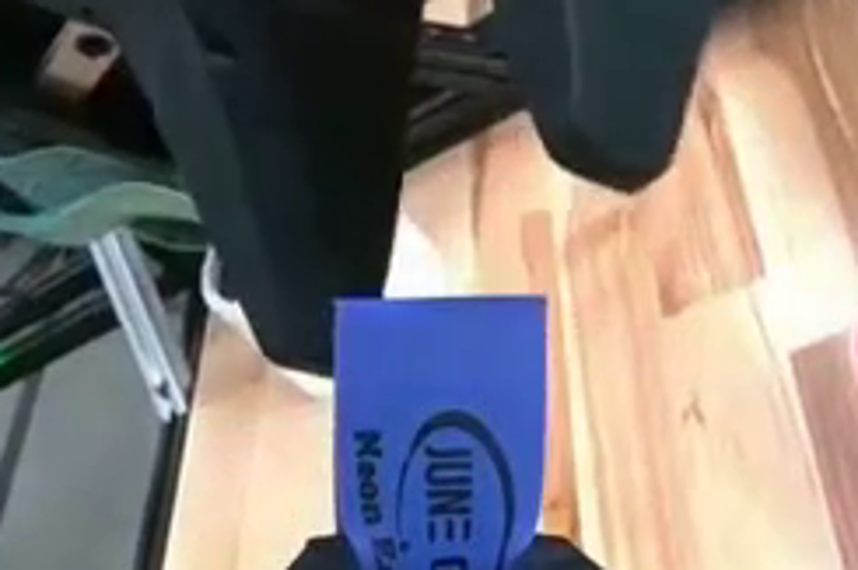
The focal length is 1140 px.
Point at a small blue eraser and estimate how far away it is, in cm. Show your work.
Position in the image: (439, 358)
Endpoints: (348, 542), (530, 542)
Size in the image = 530 - 348 = 182 px
Physical size ≈ 1.6 cm
Distance = focal length · physical size / size in the image = 1140 · 1.6 / 182 = 10.0 cm
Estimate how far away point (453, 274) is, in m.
0.556
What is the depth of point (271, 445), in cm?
57.1
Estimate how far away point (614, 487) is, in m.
0.424
